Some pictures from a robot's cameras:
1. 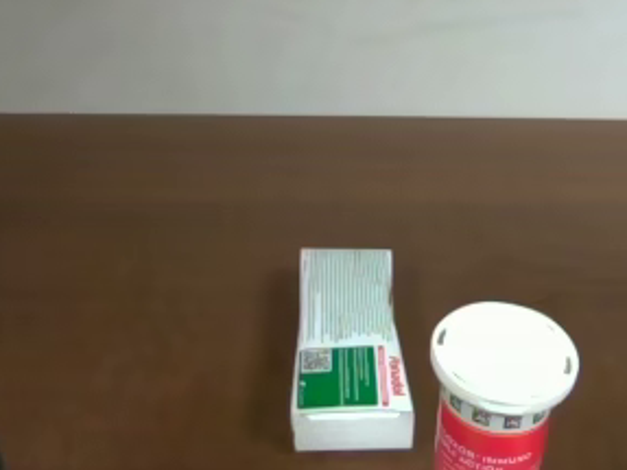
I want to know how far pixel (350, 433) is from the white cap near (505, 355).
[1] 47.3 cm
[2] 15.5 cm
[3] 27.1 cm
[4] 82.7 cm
[2]
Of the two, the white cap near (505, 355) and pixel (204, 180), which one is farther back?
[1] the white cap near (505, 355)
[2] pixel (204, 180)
[2]
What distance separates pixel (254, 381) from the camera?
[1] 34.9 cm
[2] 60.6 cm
[1]
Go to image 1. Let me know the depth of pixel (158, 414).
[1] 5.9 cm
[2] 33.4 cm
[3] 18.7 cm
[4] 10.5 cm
[2]
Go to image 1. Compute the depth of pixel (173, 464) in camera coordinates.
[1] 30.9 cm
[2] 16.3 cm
[1]
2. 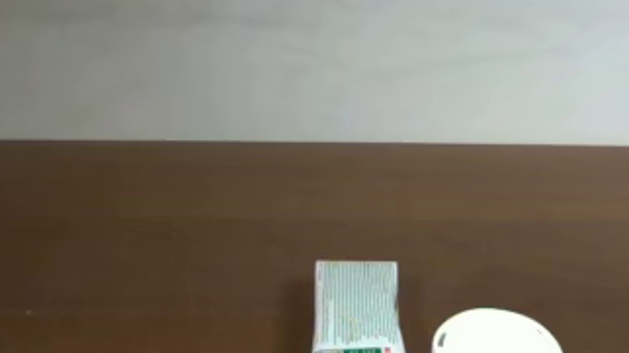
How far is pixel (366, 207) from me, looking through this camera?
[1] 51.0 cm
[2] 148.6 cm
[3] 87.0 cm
[1]
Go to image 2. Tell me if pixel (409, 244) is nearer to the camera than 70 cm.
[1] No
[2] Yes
[2]
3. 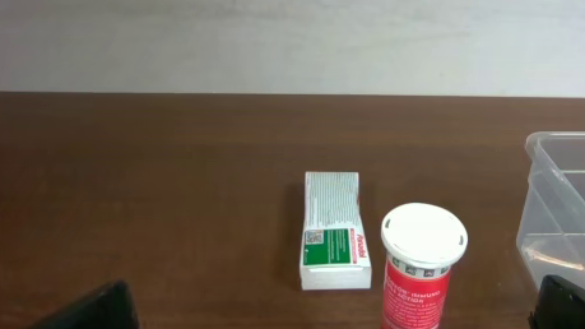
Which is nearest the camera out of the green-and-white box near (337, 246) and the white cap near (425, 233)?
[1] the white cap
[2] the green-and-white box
[1]
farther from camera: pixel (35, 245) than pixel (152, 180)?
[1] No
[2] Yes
[1]
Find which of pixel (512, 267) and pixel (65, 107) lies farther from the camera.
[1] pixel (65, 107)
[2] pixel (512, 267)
[1]
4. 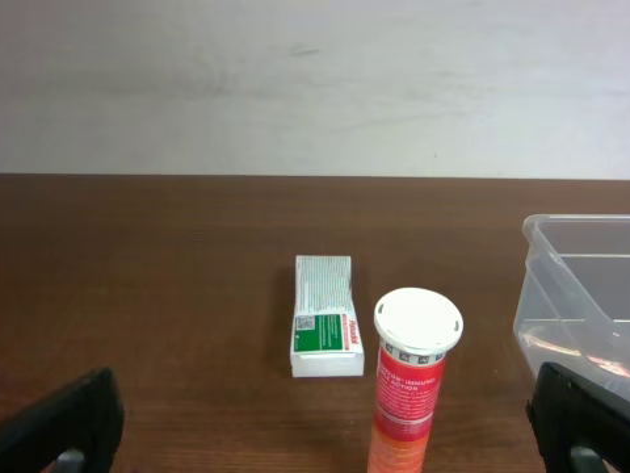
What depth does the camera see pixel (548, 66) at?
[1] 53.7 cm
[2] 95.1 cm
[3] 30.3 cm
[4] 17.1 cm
[1]
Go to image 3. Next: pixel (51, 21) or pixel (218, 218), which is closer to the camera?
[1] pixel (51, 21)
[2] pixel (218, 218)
[2]
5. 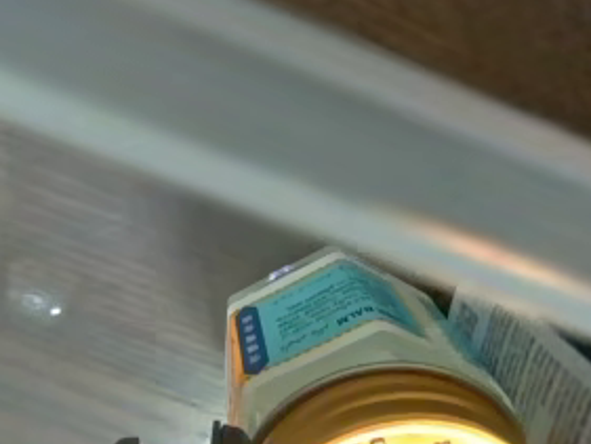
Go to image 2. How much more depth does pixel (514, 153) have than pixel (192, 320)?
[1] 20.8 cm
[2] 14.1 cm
[1]
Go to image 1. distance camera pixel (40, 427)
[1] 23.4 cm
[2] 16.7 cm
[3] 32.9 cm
[3]
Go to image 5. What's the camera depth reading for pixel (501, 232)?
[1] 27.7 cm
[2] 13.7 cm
[2]
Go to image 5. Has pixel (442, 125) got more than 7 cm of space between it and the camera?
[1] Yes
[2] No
[1]
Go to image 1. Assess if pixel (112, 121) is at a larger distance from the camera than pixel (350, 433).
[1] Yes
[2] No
[1]
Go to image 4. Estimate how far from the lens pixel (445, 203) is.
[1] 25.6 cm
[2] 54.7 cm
[2]
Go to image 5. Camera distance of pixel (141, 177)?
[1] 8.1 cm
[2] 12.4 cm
[2]
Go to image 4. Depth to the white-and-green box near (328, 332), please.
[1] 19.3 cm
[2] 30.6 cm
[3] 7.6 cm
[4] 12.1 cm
[2]
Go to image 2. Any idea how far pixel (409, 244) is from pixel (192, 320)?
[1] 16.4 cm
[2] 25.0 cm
[1]
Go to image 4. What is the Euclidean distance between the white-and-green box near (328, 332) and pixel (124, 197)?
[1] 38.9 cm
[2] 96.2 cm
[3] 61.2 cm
[1]
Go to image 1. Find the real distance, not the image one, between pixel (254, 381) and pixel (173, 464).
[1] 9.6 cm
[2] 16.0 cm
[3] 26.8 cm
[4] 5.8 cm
[4]
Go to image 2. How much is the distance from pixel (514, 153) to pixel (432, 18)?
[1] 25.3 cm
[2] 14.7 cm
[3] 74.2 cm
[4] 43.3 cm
[2]
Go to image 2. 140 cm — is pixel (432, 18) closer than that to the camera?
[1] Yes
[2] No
[1]
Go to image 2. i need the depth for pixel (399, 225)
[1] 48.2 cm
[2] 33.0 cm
[1]
